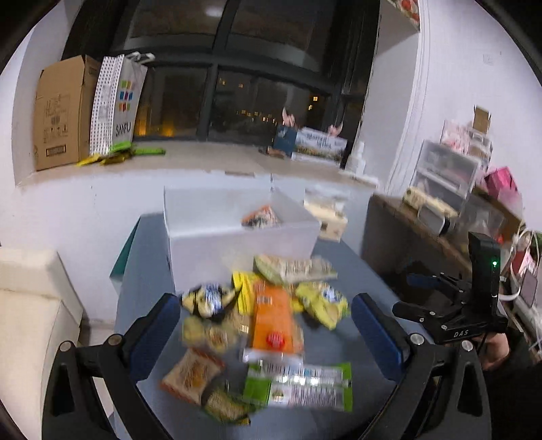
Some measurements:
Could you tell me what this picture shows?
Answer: A robot gripper's black fingers reach over a blue-grey surface scattered with colourful packets, with a white bin behind them and large windows in the background.
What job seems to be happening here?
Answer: Picking up and sorting packaged items
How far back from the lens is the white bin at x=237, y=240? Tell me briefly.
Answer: 32.7 centimetres from the camera.
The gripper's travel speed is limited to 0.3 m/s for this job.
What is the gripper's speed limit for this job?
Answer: The gripper's speed limit is 0.3 m/s.
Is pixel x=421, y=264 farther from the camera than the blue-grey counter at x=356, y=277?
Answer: Yes.
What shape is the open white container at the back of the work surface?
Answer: Rectangular, like an open box
